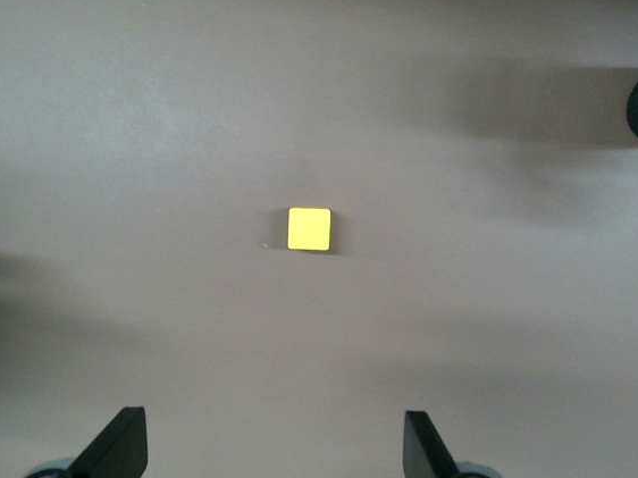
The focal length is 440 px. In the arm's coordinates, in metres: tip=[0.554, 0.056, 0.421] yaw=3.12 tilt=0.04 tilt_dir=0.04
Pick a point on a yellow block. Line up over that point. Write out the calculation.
Yellow block: at (309, 228)
Where the gripper would land: (310, 268)
Offset right in the image ≈ 0.000 m
Offset up in the image ≈ 0.055 m
Image right, in the arm's axes = (cos(yaw), sin(yaw)) = (cos(3.12), sin(3.12)) = (-1.000, 0.022)
Image up, in the arm's axes = (-sin(yaw), cos(yaw)) = (-0.022, -1.000)
Move = offset right * image right + offset up * image up = 0.000 * (-1.000, 0.022) + 0.055 * (-0.022, -1.000) = (-0.001, -0.055) m
Target = tip + move = (0.554, 0.056) + (-0.001, -0.055) = (0.553, 0.001) m
Length of the move = sqrt((-0.001)^2 + (-0.055)^2) = 0.055 m
Lined up already (within 0.02 m)? 0.055 >= 0.02, so no
